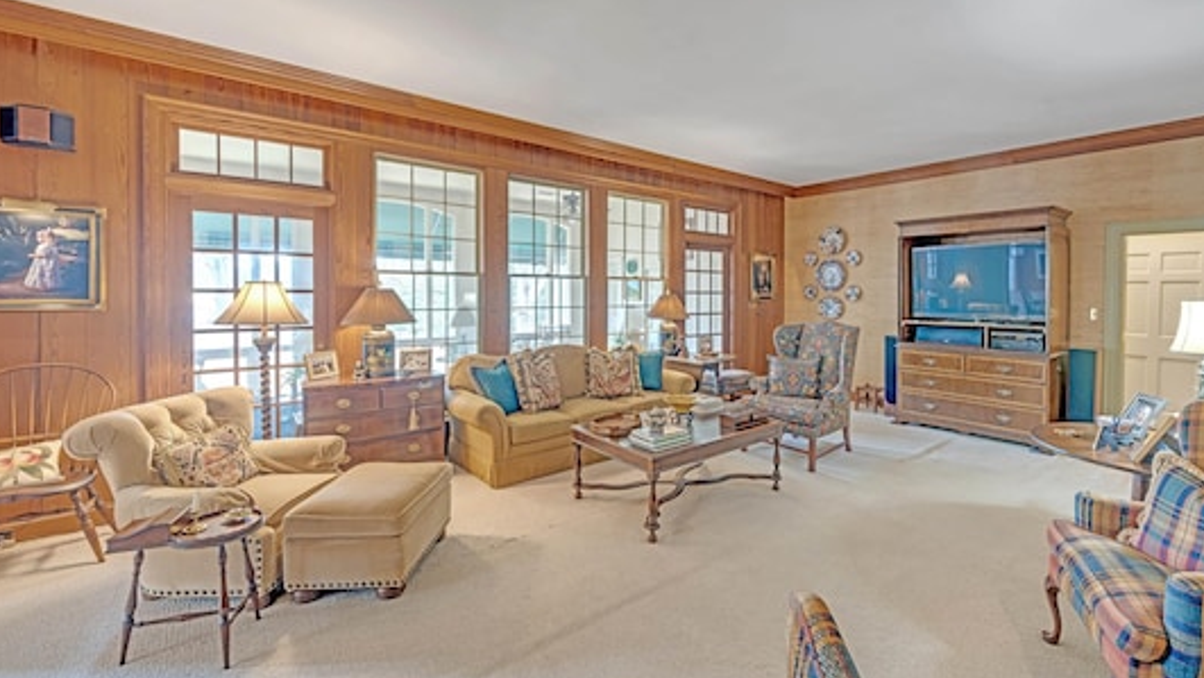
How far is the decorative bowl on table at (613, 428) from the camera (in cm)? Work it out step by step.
Edges: (586, 427), (639, 419)
True size ≈ 35.0 cm
Size in the image = sqrt((639 - 586)^2 + (427 - 419)^2) = 54 px
Focal length ≈ 590 px
Depth = focal length * true size / size in the image = 590 * 35.0 / 54 = 382.4 cm
